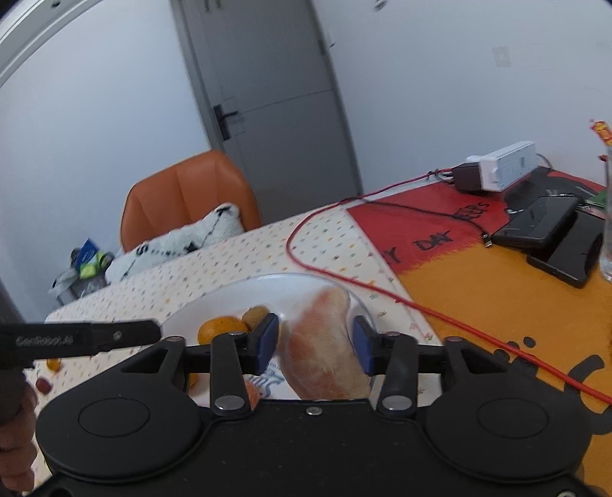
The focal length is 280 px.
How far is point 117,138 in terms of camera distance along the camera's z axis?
1.446 m

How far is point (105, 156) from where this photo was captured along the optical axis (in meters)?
1.466

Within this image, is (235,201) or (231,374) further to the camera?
(235,201)

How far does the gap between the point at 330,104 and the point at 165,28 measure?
4.114 feet

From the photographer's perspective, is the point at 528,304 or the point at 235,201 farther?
the point at 235,201

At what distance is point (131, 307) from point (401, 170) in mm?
1229

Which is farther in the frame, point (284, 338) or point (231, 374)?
point (284, 338)

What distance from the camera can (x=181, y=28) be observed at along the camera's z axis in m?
1.232

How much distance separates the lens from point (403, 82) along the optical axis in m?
0.930

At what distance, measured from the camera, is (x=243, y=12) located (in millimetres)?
1280

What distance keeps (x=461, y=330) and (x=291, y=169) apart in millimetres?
1732

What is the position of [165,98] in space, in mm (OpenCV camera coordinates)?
(-942, -966, 1428)

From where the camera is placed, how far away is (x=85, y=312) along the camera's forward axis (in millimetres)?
406

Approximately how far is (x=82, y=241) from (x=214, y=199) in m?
1.631

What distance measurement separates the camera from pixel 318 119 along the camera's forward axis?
66.77 inches

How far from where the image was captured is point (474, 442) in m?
0.039

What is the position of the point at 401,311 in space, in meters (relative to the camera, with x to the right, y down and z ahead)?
(0.074, 0.051, 0.232)

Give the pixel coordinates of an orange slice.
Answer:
[253, 394]
